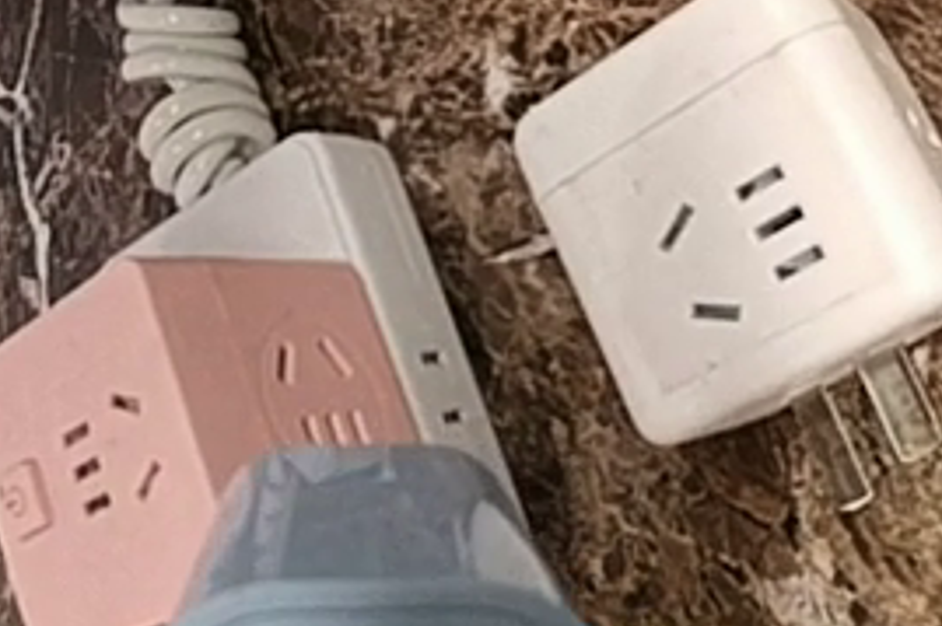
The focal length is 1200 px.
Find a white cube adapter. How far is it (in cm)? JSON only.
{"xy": [765, 222], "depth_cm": 16.2}
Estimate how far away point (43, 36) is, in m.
0.356
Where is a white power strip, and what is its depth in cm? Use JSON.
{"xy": [323, 194], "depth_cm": 24.5}
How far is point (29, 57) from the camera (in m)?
0.360
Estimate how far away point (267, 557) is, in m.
0.069
